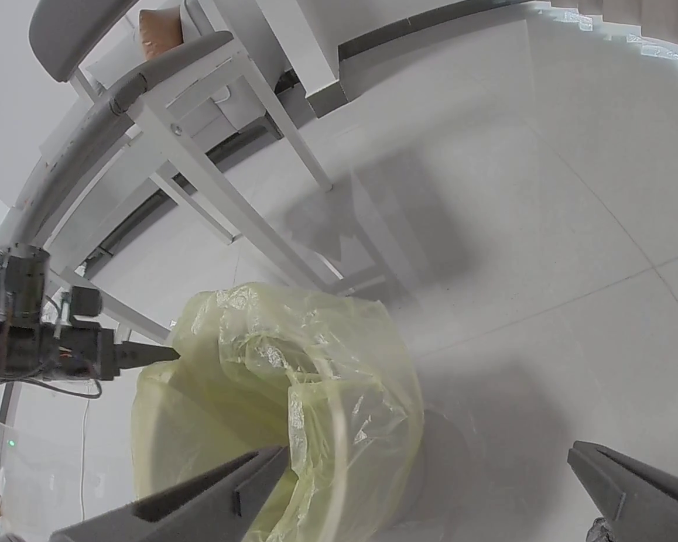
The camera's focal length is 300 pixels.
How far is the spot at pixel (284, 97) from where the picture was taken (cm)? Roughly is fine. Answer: 160 cm.
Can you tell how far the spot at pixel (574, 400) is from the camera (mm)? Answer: 271 mm.
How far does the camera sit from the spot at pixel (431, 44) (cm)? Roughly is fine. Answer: 122 cm.
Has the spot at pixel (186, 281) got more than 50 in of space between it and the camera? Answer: No.
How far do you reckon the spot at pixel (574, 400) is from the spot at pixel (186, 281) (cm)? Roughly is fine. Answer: 100 cm.
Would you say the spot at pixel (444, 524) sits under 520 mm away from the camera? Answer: Yes.
